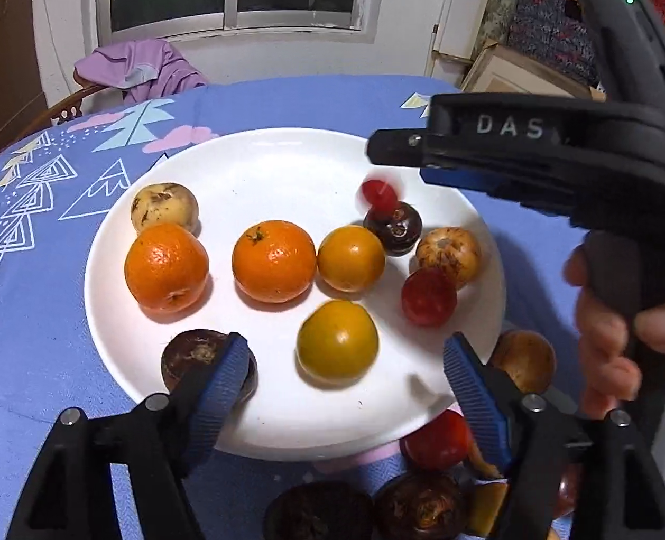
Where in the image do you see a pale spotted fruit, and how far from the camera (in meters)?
(163, 207), 0.173 meters

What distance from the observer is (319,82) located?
0.445 metres

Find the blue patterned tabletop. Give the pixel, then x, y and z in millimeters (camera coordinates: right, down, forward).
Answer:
(297, 102), at (-48, -219, 384)

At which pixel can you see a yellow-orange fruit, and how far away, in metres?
(337, 341), 0.132 metres

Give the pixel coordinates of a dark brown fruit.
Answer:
[191, 355]

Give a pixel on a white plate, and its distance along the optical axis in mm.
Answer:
(297, 160), 263 mm

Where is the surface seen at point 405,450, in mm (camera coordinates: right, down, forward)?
(35, 90, 140)

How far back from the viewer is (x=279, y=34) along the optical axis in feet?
3.270

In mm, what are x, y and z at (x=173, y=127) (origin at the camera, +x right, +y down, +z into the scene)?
(-189, -165, 322)

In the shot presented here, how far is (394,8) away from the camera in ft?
3.274

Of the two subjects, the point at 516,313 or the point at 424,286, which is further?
the point at 516,313

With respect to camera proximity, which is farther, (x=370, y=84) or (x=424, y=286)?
(x=370, y=84)

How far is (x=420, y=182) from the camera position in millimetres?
244

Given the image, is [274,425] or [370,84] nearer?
[274,425]

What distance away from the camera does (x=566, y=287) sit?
224 mm

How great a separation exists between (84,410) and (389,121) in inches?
16.68

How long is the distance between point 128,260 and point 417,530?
0.590 ft

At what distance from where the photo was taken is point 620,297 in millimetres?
82

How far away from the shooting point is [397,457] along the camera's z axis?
0.138 meters

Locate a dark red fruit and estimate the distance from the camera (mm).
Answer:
(428, 297), 163 mm

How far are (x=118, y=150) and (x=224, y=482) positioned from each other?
34.3cm

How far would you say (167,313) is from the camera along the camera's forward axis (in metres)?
0.166

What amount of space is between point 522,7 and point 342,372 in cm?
171.6
